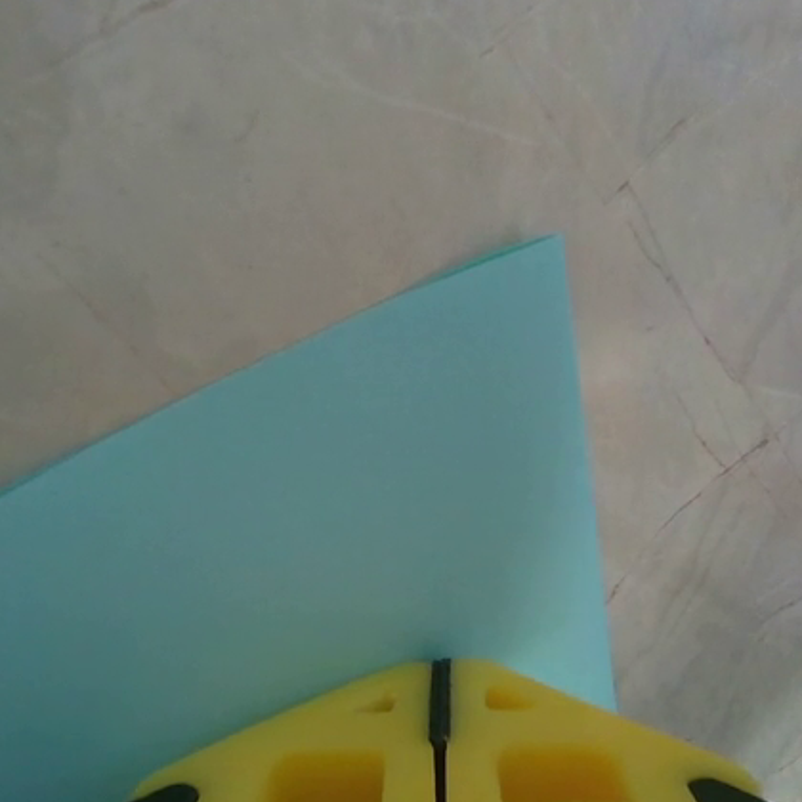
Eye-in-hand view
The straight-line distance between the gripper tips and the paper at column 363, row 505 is 0.03 m.
